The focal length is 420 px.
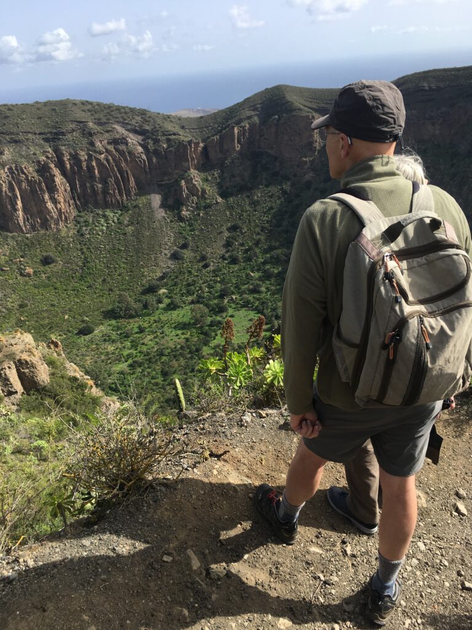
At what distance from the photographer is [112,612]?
1.66 m

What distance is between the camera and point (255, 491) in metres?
2.38

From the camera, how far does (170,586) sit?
5.92 ft

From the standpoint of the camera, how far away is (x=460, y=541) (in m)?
2.10

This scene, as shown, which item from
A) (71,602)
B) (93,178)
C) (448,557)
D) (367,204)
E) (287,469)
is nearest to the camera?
(367,204)

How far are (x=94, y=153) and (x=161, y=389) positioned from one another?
28.5 m

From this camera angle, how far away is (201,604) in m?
1.75

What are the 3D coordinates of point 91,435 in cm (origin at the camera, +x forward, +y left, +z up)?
(228, 78, -65)

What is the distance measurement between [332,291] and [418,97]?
130 ft

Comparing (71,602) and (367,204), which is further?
(71,602)

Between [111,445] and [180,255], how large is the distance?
32.5 meters

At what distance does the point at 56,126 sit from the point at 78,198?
5.96 m

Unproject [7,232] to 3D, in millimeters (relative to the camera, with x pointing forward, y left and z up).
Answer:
(33656, 18182, 6565)

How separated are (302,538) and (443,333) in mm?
1396

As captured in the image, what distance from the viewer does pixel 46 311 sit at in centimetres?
2648

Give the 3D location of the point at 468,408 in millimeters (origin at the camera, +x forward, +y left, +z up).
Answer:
(3080, -1686, -681)

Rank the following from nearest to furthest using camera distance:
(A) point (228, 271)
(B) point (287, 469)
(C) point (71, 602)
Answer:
(C) point (71, 602)
(B) point (287, 469)
(A) point (228, 271)

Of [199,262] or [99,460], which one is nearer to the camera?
[99,460]

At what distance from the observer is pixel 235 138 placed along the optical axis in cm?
3897

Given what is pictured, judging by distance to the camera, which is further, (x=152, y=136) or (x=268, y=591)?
(x=152, y=136)

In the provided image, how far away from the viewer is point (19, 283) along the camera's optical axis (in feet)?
92.3

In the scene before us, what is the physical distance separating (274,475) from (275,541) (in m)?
0.55

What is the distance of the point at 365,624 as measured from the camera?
1.72 m
